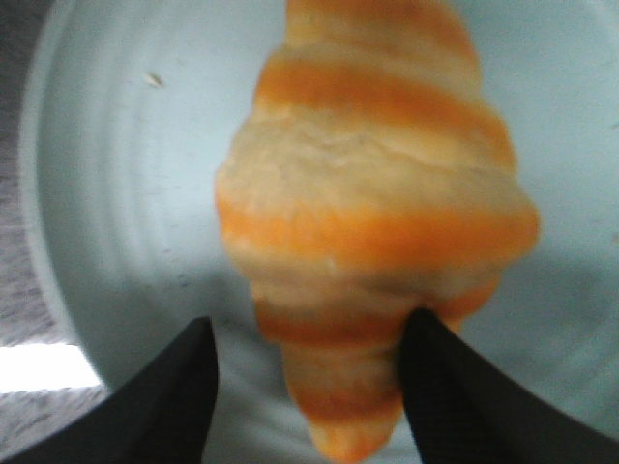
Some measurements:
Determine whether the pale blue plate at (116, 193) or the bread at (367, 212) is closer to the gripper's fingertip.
The bread

